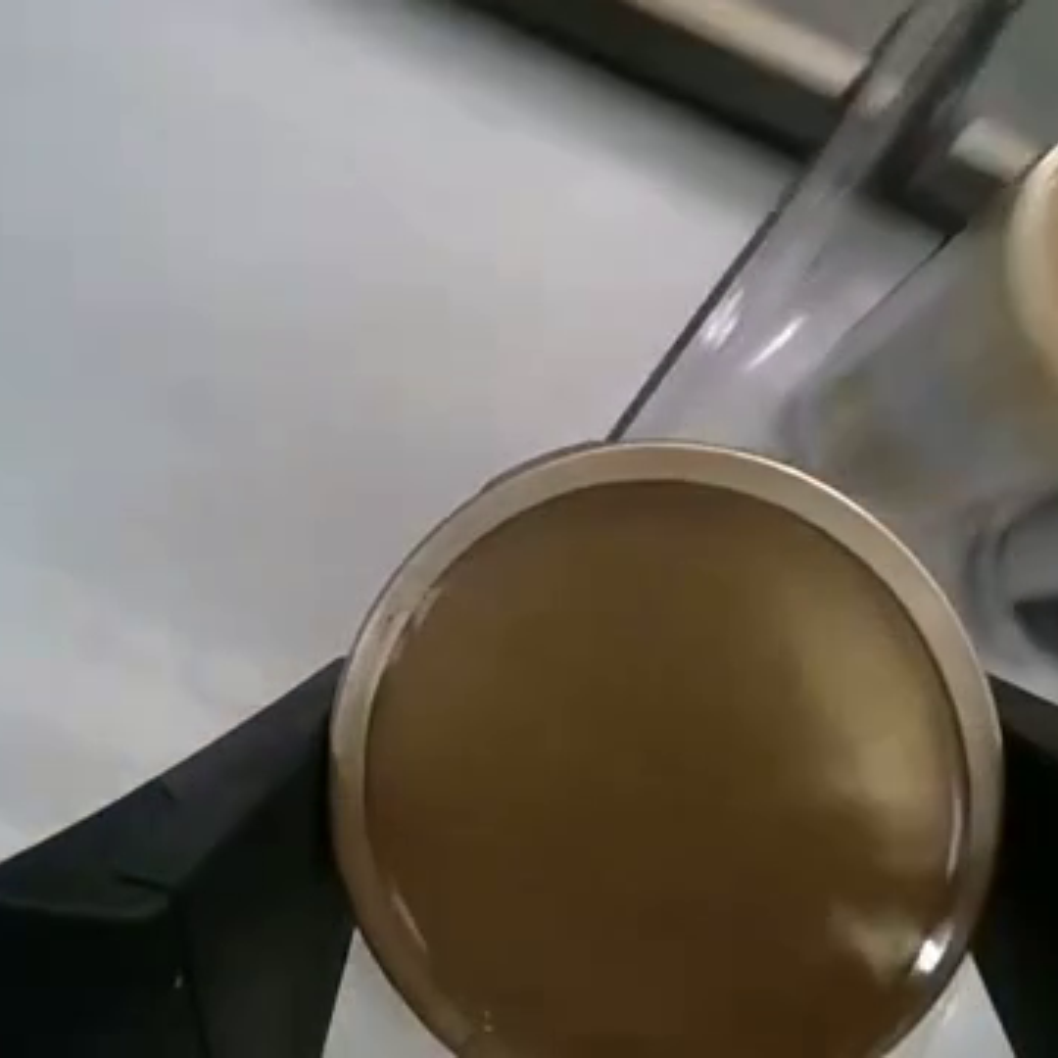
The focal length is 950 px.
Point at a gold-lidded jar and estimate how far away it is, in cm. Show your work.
Pixel: (671, 736)
Edge pixels: (333, 750), (997, 750)
Size in the image = 997 − 333 = 664 px
Actual size ≈ 5.6 cm
Distance from the camera = focal length × actual size / size in the image = 950 × 5.6 / 664 = 8.0 cm
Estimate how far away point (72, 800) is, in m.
0.236
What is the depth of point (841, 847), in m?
0.080
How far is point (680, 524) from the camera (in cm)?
8.3
